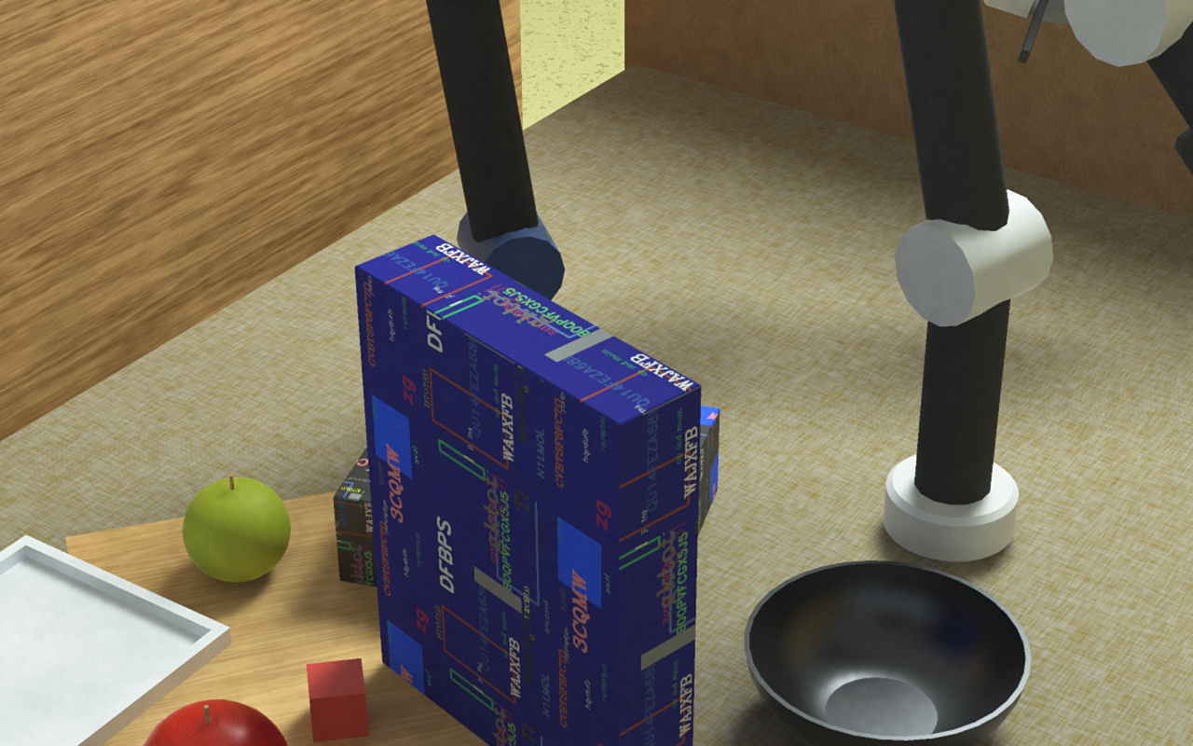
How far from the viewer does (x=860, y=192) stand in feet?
6.09

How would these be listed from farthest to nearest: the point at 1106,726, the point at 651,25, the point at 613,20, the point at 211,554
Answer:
the point at 613,20 > the point at 651,25 > the point at 211,554 > the point at 1106,726

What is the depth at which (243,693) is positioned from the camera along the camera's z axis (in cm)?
131.4

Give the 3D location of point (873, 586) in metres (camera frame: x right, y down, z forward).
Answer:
(0.165, 0.127, 1.335)

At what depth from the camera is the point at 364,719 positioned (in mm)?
1274

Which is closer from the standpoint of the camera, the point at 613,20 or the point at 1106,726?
the point at 1106,726

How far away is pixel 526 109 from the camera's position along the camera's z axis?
348.2cm

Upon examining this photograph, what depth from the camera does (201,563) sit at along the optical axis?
1.38m

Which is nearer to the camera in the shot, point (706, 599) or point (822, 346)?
point (706, 599)

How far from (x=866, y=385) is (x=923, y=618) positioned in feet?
1.00

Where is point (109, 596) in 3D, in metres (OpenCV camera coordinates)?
(-0.302, 0.138, 1.389)

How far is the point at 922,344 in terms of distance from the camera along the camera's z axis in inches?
64.93

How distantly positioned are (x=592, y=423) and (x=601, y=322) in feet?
1.98

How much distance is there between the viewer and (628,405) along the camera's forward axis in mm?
1076

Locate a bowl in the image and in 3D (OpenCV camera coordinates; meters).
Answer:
[885,656], at (0.171, 0.168, 1.328)

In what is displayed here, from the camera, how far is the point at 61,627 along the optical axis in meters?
1.36

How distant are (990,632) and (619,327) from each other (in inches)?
18.30

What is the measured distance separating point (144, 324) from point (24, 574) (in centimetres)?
47.6
